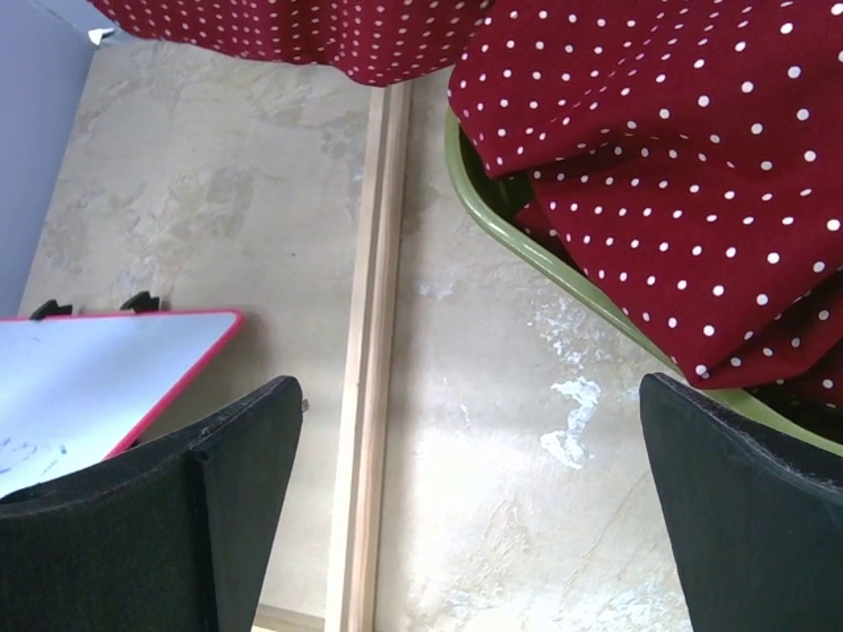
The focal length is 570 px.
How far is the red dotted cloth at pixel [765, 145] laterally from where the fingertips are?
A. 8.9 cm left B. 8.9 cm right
B. 8.9 cm right
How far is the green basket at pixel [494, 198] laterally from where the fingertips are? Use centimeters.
1.0 cm right
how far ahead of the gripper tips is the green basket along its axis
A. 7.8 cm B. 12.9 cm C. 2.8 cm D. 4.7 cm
B. 12.9 cm
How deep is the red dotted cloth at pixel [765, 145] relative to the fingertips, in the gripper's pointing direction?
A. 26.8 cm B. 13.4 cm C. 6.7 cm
C. 6.7 cm
